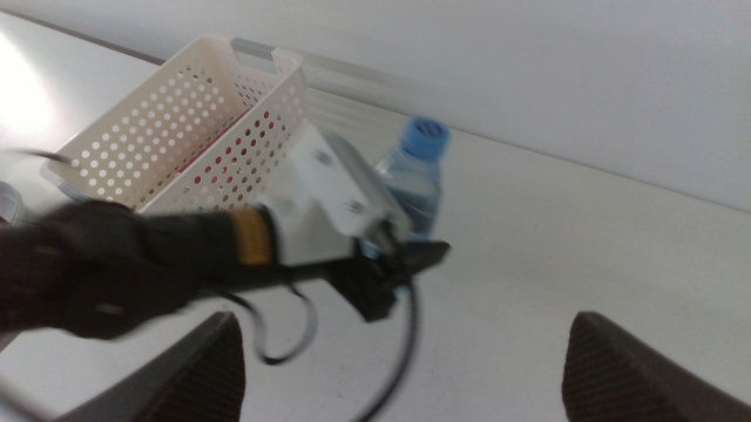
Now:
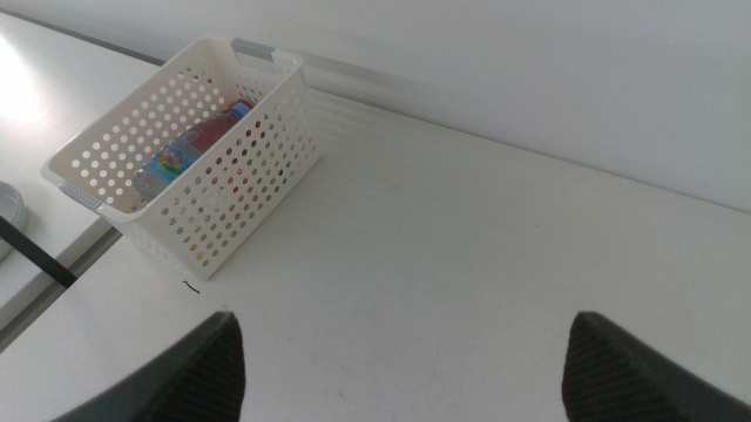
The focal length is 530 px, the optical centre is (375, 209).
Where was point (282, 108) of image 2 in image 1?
[281, 107]
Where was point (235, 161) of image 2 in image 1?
[234, 160]
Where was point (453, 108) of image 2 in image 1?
[453, 108]
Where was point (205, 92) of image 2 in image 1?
[205, 91]
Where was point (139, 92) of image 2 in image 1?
[138, 91]
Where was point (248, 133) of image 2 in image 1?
[247, 132]
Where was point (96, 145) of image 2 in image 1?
[96, 145]
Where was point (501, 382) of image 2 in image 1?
[501, 382]
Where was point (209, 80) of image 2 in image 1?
[208, 79]
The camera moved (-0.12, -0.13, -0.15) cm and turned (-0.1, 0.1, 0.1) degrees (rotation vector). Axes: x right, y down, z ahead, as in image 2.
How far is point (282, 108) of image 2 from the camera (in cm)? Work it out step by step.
Match in image 1: (281, 107)
Lens distortion: small
With the camera's turn undone = (281, 107) rotated by (0.1, -0.1, -0.1) degrees = (280, 106)
Parallax in x = 280 - 282 = -2 px, too small to triangulate
Depth ≈ 59.6 cm
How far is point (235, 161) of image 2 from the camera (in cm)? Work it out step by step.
Match in image 1: (234, 160)
Lens distortion: small
With the camera's turn undone = (234, 160) rotated by (0.1, -0.1, -0.1) degrees = (233, 159)
Parallax in x = 233 - 235 = -2 px, too small to triangulate
Depth ≈ 56.6 cm
